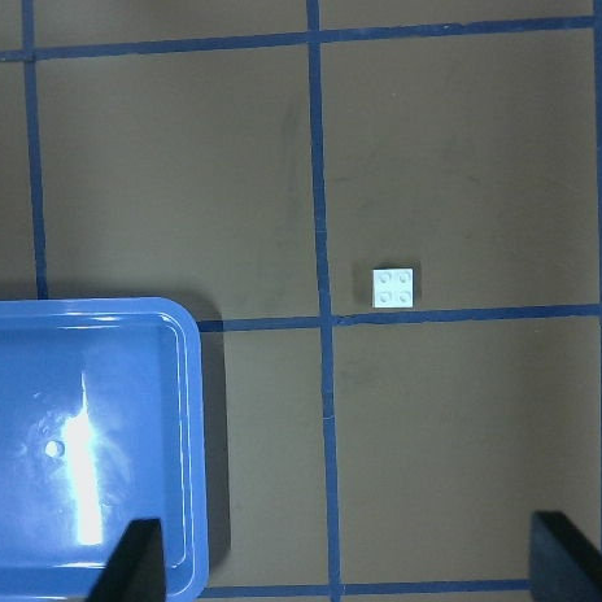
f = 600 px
1. Give me the side offset to the tray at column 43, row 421, measured from the fingertips.
[A] left 238 millimetres
[B] right 238 millimetres
A
2. From the fingertips, how far forward (along the gripper axis) is the tray?
[A] 51 millimetres
[B] 189 millimetres
[C] 98 millimetres
[D] 364 millimetres
D
